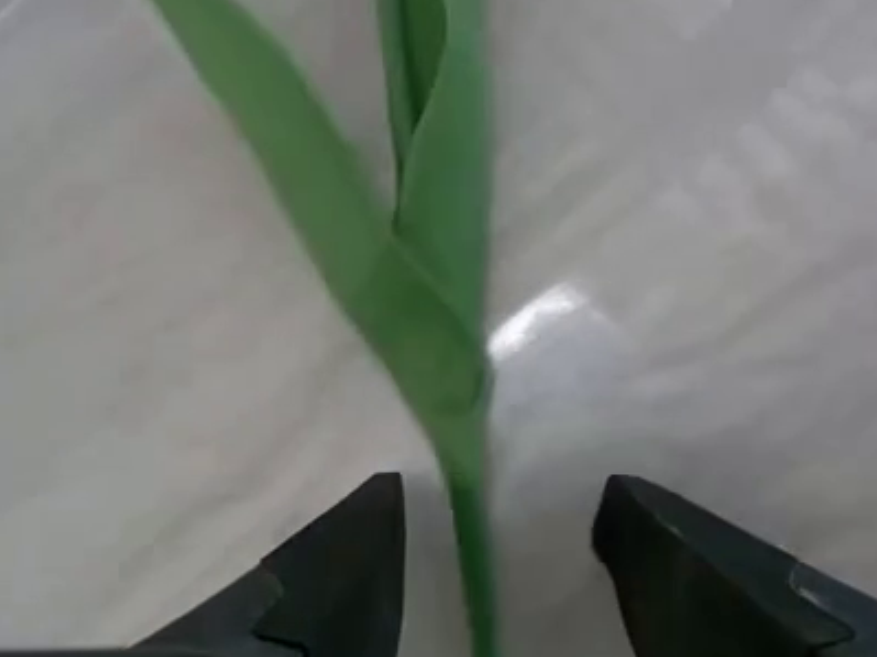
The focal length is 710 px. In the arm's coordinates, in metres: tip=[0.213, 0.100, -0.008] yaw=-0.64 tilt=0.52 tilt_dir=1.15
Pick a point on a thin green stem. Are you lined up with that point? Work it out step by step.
Thin green stem: at (475, 609)
Where the gripper would land: (509, 508)
Offset right in the picture ≈ -0.005 m
Offset up in the picture ≈ -0.016 m
Picture right, in the arm's axes = (cos(yaw), sin(yaw)) = (cos(-0.64), sin(-0.64)) = (0.802, -0.597)
Picture up, in the arm's axes = (-sin(yaw), cos(yaw)) = (0.597, 0.802)
Move = offset right × picture right + offset up × picture up = -0.005 × (0.802, -0.597) + (-0.016) × (0.597, 0.802) = (-0.014, -0.010) m
Target = tip + move = (0.213, 0.100) + (-0.014, -0.010) = (0.199, 0.090) m
Distance to move = √((-0.014)² + (-0.010)²) = 0.017 m
Lined up (within 0.02 m)? 0.017 < 0.02, so yes
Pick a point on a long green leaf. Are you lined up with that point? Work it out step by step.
Long green leaf: at (326, 181)
Where the gripper would land: (509, 508)
Offset right in the picture ≈ -0.030 m
Offset up in the picture ≈ 0.057 m
Picture right, in the arm's axes = (cos(yaw), sin(yaw)) = (cos(-0.64), sin(-0.64)) = (0.802, -0.597)
Picture up, in the arm's axes = (-sin(yaw), cos(yaw)) = (0.597, 0.802)
Move = offset right × picture right + offset up × picture up = -0.030 × (0.802, -0.597) + 0.057 × (0.597, 0.802) = (0.010, 0.064) m
Target = tip + move = (0.213, 0.100) + (0.010, 0.064) = (0.223, 0.164) m
Distance to move = √(0.010² + 0.064²) = 0.065 m
Lined up (within 0.02 m)? 0.065 ≥ 0.02, so no
